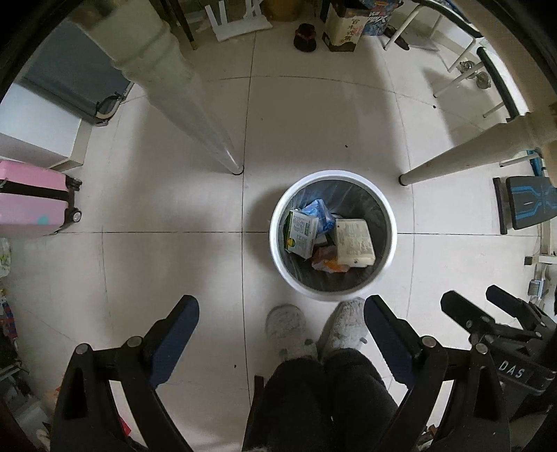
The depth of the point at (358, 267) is 43.3 cm.
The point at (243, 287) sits 62.5 cm from the camera.
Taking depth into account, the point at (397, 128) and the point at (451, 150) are 34.6 cm apart.
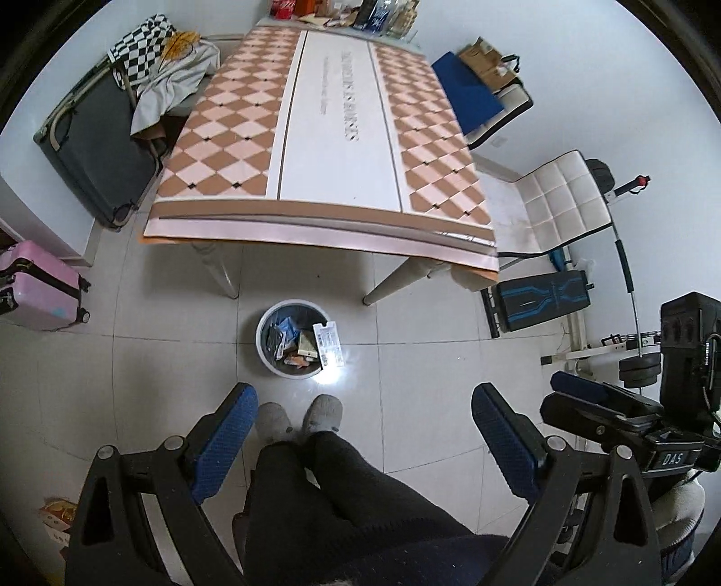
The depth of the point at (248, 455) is 87.3 cm.
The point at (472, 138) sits 107.9 cm from the camera.
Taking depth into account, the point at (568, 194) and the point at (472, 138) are 53.4 cm apart.
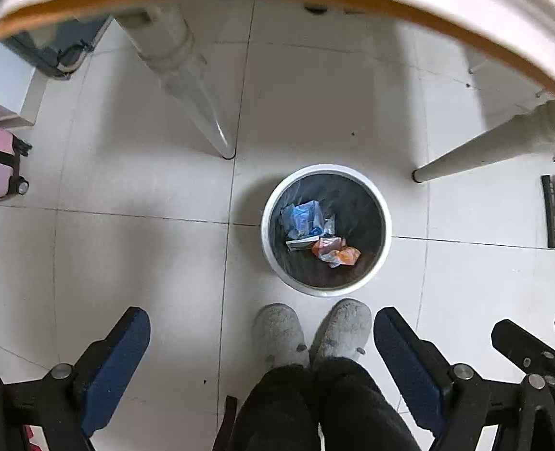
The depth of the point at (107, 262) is 75.4 cm.
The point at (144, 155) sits 77.6 cm from the camera.
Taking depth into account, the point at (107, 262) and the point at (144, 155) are 33.0 cm apart.
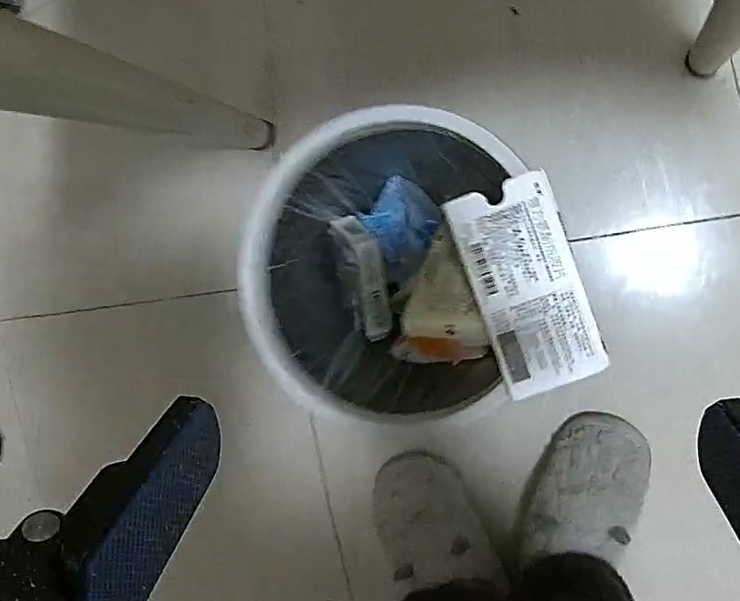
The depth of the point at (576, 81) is 59.3 cm.
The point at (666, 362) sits 58.8 cm from the camera.
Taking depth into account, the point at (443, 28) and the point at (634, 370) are 46.7 cm apart.
